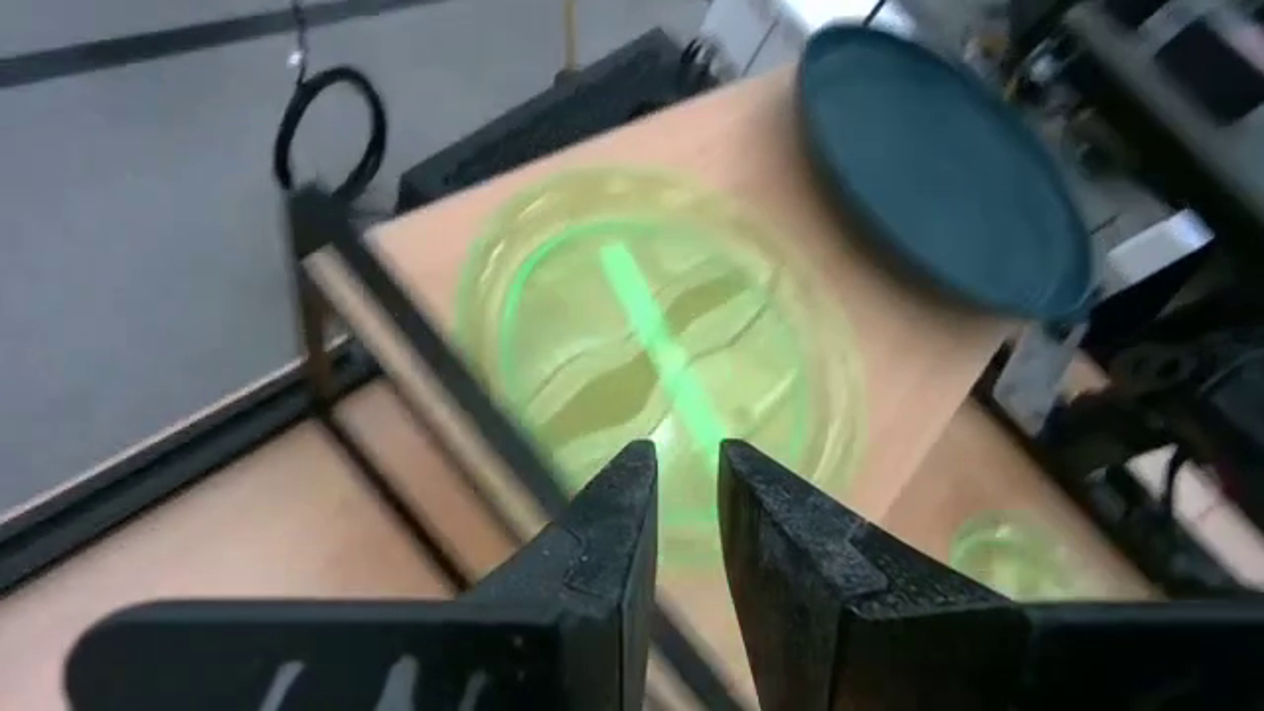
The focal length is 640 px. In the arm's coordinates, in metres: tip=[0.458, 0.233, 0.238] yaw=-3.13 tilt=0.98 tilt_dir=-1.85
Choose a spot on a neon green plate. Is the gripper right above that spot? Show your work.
Neon green plate: pixel (638, 328)
Where the gripper would land: (549, 585)
Gap right in the image: about 0.024 m
Gap up in the image: about 0.091 m
Image right, in the arm's axes = (cos(yaw), sin(yaw)) = (cos(-3.13), sin(-3.13)) = (-1.000, -0.012)
Image up, in the arm's axes = (-sin(yaw), cos(yaw)) = (0.012, -1.000)
Move = gap right * image right + gap up * image up = 0.024 * (-1.000, -0.012) + 0.091 * (0.012, -1.000) = (-0.023, -0.091) m
New position = tip + move = (0.458, 0.233) + (-0.023, -0.091) = (0.435, 0.142) m
Distance to move = sqrt((-0.023)^2 + (-0.091)^2) = 0.094 m
Lined up (within 0.02 m)? 0.094 >= 0.02, so no
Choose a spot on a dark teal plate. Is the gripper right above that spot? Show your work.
Dark teal plate: pixel (937, 168)
Where the gripper would land: (549, 585)
Gap right in the image: about 0.179 m
Gap up in the image: about 0.217 m
Image right, in the arm's axes = (cos(yaw), sin(yaw)) = (cos(-3.13), sin(-3.13)) = (-1.000, -0.012)
Image up, in the arm's axes = (-sin(yaw), cos(yaw)) = (0.012, -1.000)
Move = gap right * image right + gap up * image up = 0.179 * (-1.000, -0.012) + 0.217 * (0.012, -1.000) = (-0.176, -0.219) m
New position = tip + move = (0.458, 0.233) + (-0.176, -0.219) = (0.282, 0.014) m
Distance to move = sqrt((-0.176)^2 + (-0.219)^2) = 0.281 m
Lined up (within 0.02 m)? 0.281 >= 0.02, so no
